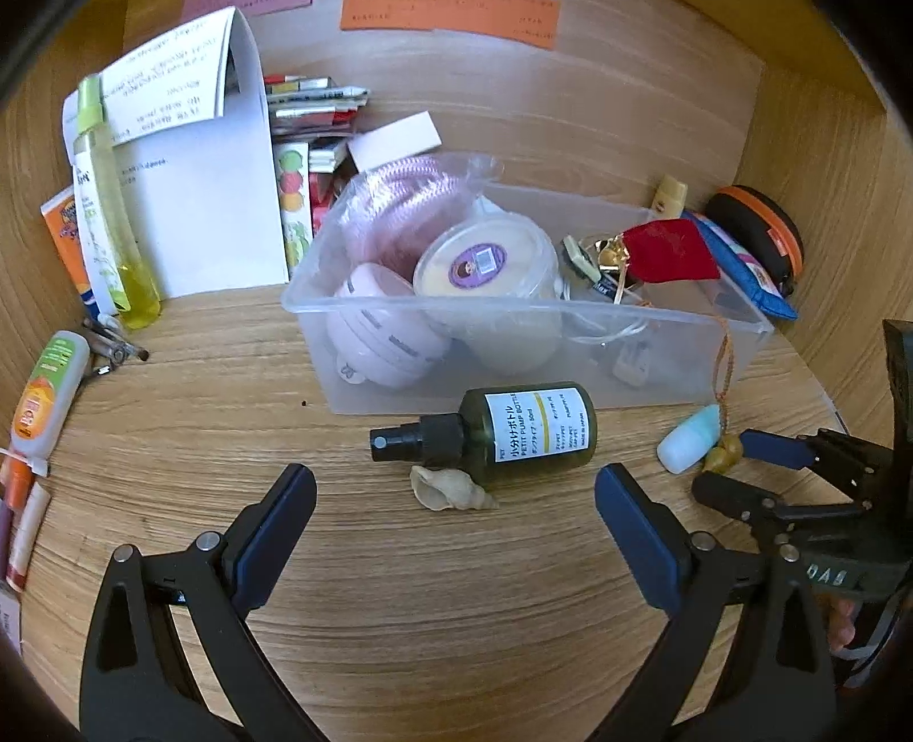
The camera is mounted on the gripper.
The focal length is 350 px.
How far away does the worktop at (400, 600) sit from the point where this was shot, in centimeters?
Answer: The camera is 11.3 centimeters from the worktop at (400, 600).
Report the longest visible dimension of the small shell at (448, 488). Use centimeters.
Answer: Probably 3.2 centimeters.
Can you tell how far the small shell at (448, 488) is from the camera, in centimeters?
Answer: Roughly 13.7 centimeters from the viewpoint.
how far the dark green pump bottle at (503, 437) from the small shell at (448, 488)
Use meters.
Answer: They're about 0.032 meters apart.
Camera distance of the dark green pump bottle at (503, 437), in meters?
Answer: The camera is 0.129 meters from the dark green pump bottle at (503, 437).
